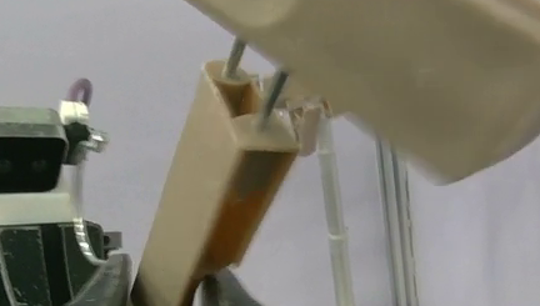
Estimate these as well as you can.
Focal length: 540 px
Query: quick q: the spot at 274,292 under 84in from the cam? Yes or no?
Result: Yes.
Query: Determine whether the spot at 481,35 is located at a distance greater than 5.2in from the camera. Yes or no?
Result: No.
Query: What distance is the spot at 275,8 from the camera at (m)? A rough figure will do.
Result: Approx. 0.10m.
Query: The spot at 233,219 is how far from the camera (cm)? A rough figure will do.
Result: Approx. 11cm.
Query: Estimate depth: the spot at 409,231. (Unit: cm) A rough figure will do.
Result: Approx. 98cm.
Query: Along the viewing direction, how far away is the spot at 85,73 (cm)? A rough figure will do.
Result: Approx. 77cm.
